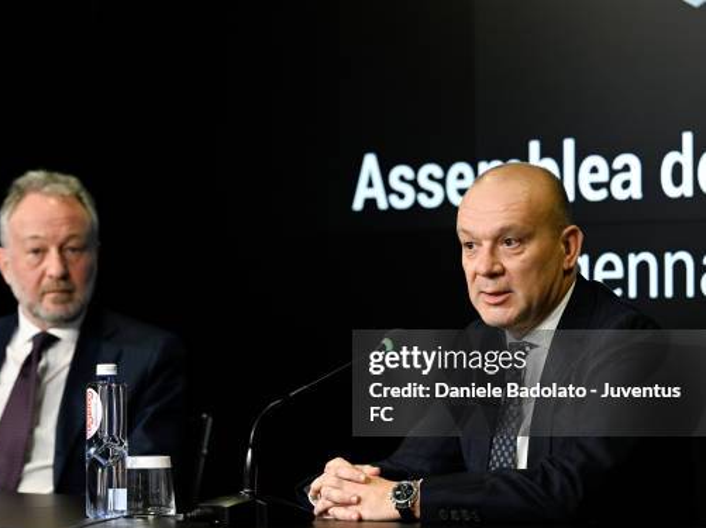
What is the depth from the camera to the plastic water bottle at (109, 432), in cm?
478.1
